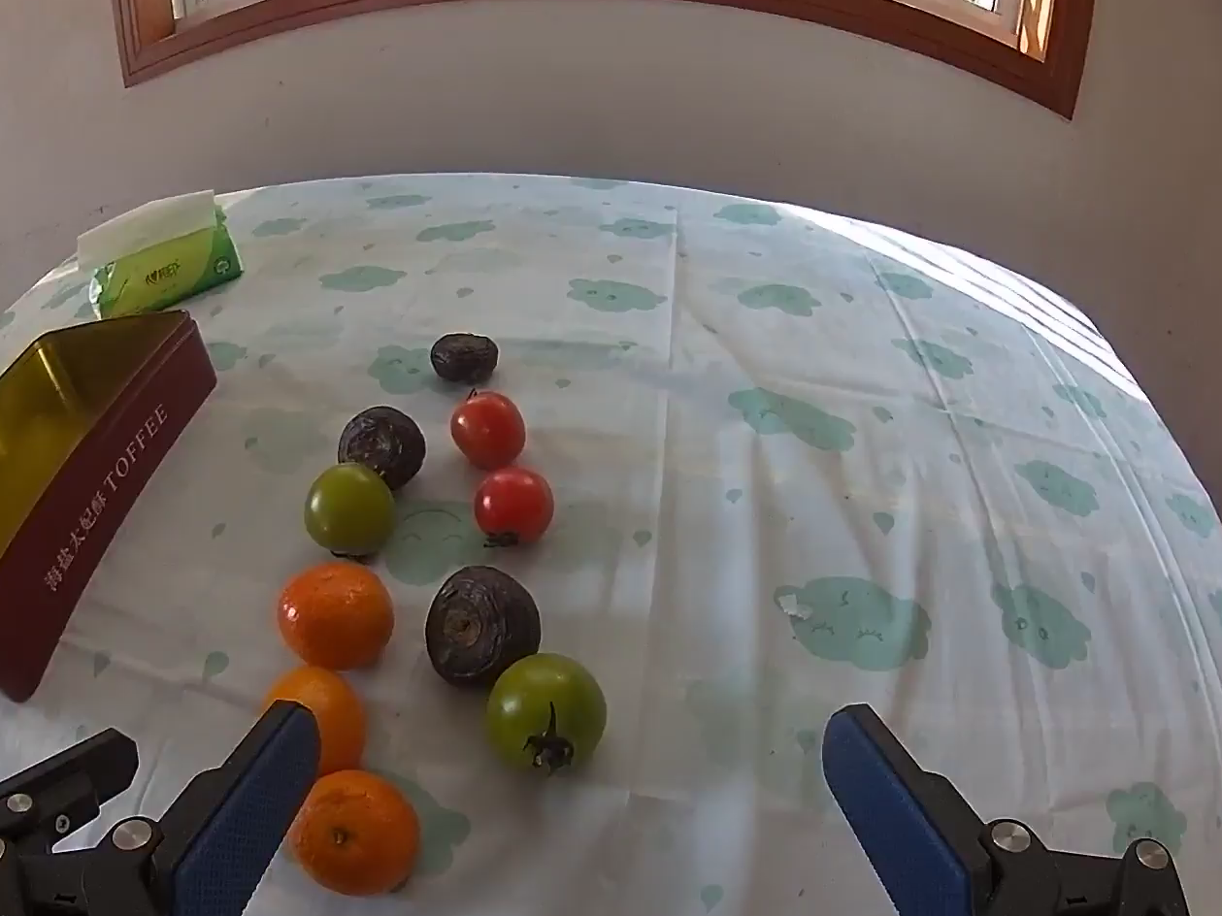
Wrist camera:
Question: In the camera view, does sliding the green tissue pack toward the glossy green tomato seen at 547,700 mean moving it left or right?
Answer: Right

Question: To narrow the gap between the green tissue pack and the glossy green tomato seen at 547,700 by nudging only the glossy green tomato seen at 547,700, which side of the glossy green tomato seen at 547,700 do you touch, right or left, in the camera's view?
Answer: Right

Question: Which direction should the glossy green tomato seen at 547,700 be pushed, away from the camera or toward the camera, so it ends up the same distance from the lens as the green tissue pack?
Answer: Away from the camera

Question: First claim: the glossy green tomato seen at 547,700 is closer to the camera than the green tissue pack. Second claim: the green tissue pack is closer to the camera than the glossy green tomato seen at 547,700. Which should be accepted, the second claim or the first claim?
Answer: The first claim

